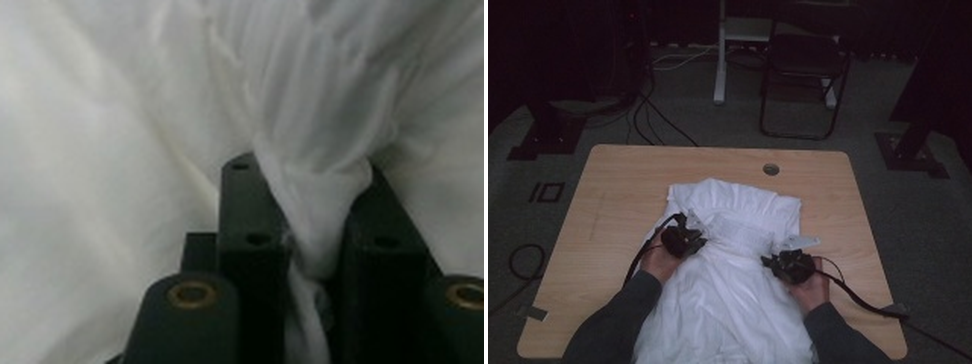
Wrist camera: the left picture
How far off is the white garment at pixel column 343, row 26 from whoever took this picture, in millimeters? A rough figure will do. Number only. 93
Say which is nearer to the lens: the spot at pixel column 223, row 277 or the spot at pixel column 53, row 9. spot at pixel column 223, row 277
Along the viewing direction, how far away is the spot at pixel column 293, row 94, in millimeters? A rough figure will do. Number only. 98
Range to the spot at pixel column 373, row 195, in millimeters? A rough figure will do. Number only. 90
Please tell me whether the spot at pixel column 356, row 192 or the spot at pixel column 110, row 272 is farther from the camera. spot at pixel column 110, row 272
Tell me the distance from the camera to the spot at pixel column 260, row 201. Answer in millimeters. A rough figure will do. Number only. 89
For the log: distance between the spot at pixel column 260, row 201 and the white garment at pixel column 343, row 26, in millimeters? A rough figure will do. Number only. 30
